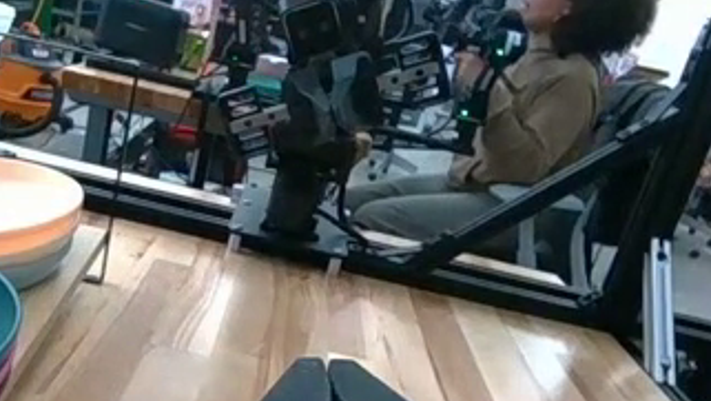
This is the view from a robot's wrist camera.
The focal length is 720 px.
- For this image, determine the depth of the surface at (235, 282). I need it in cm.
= 66.1
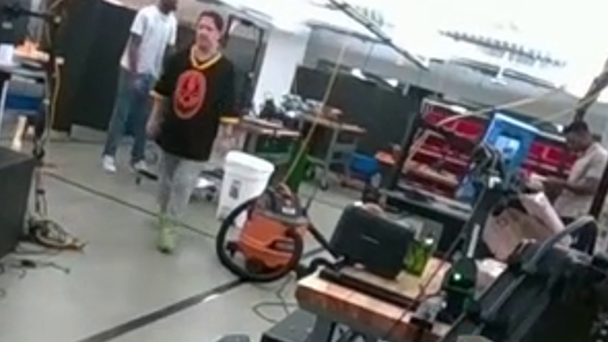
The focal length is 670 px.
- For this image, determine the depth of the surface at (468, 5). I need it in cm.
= 539.2
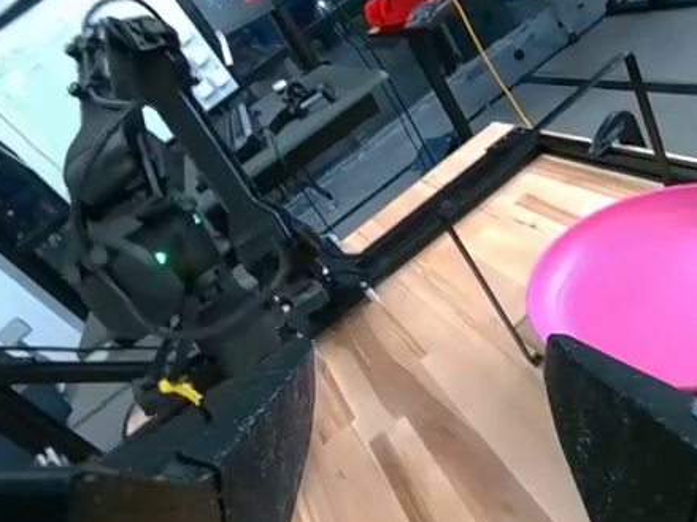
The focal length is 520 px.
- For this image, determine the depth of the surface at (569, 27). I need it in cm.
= 344.6
